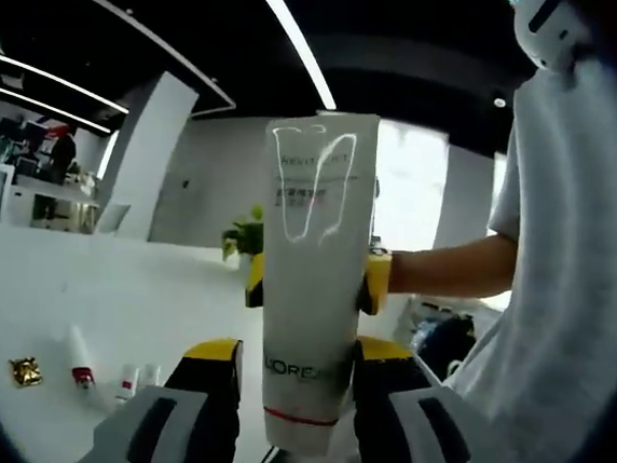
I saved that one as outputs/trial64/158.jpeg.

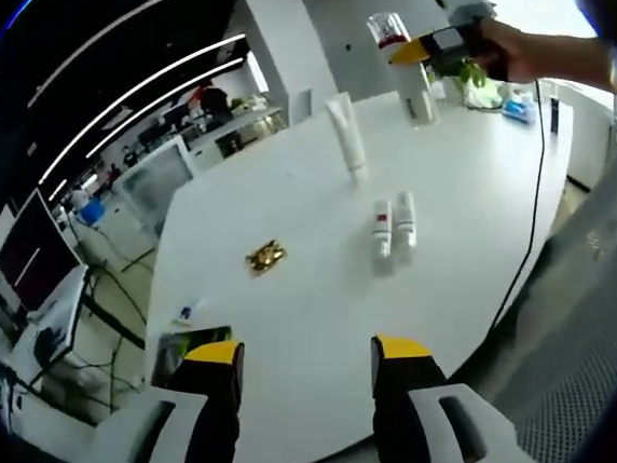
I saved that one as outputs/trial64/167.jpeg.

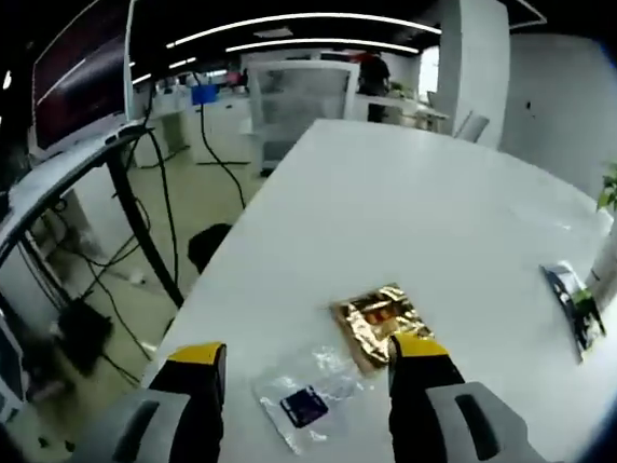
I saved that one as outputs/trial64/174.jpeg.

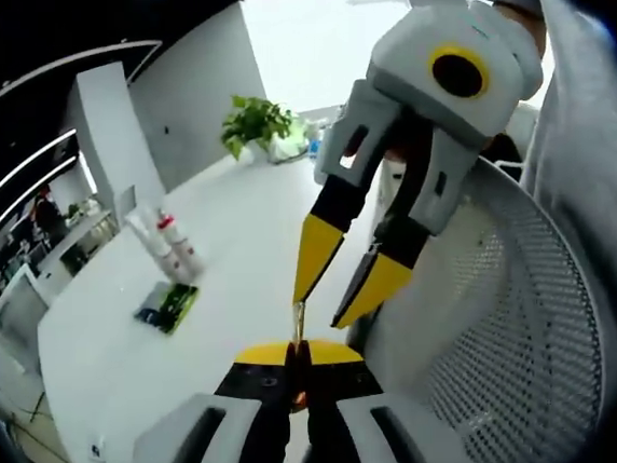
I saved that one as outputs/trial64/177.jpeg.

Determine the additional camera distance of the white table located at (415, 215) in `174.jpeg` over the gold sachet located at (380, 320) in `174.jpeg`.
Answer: I'd say 0.4 feet.
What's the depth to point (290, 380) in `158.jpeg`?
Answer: Roughly 0.3 feet.
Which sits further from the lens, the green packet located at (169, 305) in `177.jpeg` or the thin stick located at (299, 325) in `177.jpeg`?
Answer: The green packet is the more distant one.
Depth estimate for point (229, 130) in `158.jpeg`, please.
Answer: Roughly 10.1 feet.
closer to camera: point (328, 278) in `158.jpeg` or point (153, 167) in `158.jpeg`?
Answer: That's point (328, 278) in `158.jpeg`.
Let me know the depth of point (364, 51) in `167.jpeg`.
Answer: Looks like 7.7 feet.
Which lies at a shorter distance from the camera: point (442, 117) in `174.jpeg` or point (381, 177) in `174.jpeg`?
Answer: That would be point (381, 177) in `174.jpeg`.
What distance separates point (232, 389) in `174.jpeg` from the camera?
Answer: I'd estimate 0.4 feet.
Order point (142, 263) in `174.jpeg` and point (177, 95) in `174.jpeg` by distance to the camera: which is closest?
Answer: Looks like point (142, 263) in `174.jpeg`.
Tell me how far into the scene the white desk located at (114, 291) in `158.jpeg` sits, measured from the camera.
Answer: Its depth is about 1.5 feet.
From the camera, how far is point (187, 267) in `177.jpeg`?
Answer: 1.4 feet from the camera.
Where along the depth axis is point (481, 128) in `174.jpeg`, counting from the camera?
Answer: Depth: 4.0 feet.
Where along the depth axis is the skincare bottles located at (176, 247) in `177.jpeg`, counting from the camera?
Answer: 1.3 feet.
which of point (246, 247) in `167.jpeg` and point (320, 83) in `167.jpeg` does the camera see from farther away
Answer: I think point (320, 83) in `167.jpeg`.
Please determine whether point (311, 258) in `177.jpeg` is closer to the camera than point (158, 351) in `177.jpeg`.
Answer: yes
